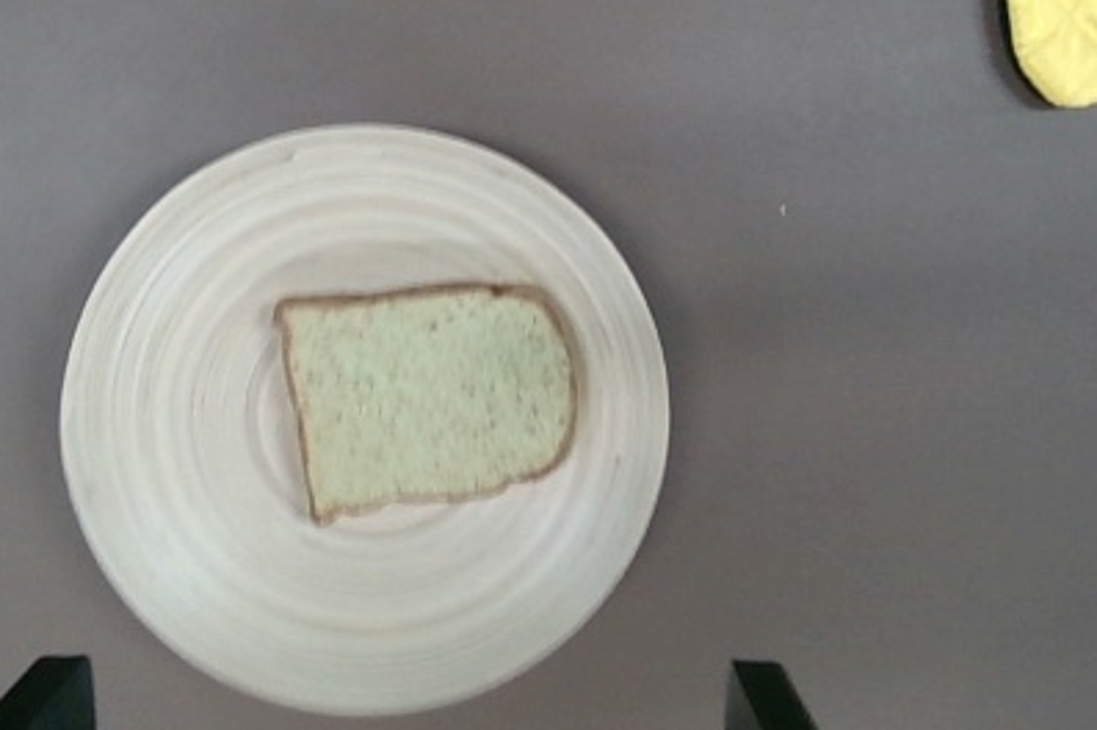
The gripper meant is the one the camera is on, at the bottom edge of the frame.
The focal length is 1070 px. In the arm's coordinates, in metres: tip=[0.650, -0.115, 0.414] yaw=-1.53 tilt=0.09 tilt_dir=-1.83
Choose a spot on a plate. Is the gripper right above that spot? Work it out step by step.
Plate: at (404, 609)
Spot straight below the gripper: (395, 356)
Offset right in the picture ≈ 0.001 m
Offset up in the picture ≈ -0.139 m
Picture right, in the arm's axes = (cos(yaw), sin(yaw)) = (cos(-1.53), sin(-1.53)) = (0.041, -0.999)
Picture up, in the arm's axes = (-sin(yaw), cos(yaw)) = (0.999, 0.041)
Move = offset right × picture right + offset up × picture up = 0.001 × (0.041, -0.999) + (-0.139) × (0.999, 0.041) = (-0.139, -0.007) m
Target = tip + move = (0.650, -0.115) + (-0.139, -0.007) = (0.511, -0.122) m
Length of the move = √((-0.139)² + (-0.007)²) = 0.139 m
Lined up (within 0.02 m)? 0.139 ≥ 0.02, so no
